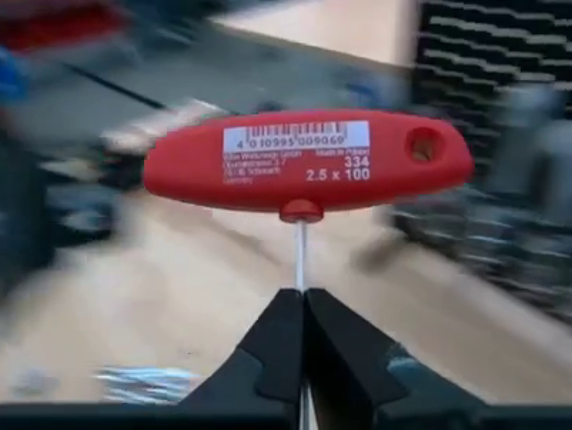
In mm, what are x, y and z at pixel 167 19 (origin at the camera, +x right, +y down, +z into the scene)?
(-1011, -1656, 3877)

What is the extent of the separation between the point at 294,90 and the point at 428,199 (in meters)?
2.679

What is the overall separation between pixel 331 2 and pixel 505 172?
1460 mm

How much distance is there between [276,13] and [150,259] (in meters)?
1.238

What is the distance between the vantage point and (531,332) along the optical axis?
42.0 cm

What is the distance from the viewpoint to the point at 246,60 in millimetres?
3493

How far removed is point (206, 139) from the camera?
0.113 m

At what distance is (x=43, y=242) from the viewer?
188 mm

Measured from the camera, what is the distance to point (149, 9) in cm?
375.5

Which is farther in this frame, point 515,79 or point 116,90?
point 116,90

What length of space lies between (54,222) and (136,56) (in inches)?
153.19

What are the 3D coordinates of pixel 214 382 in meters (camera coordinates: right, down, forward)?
(-0.010, 0.023, 0.063)

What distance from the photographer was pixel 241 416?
0.034 m

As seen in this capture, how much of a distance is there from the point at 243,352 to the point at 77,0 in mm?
3816

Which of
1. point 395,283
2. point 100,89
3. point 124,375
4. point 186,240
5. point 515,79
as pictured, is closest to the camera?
point 515,79

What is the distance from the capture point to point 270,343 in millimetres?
75

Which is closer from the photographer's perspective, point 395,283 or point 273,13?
point 395,283

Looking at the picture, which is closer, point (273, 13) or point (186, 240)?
point (186, 240)

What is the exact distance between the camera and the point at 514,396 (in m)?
0.369

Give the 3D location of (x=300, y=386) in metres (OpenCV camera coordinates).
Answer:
(0.002, 0.024, 0.064)

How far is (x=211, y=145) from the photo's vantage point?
0.112 metres

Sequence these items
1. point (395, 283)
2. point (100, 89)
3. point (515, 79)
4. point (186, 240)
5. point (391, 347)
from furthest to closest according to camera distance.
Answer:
point (100, 89)
point (186, 240)
point (395, 283)
point (515, 79)
point (391, 347)

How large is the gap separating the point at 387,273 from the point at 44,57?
351.3cm
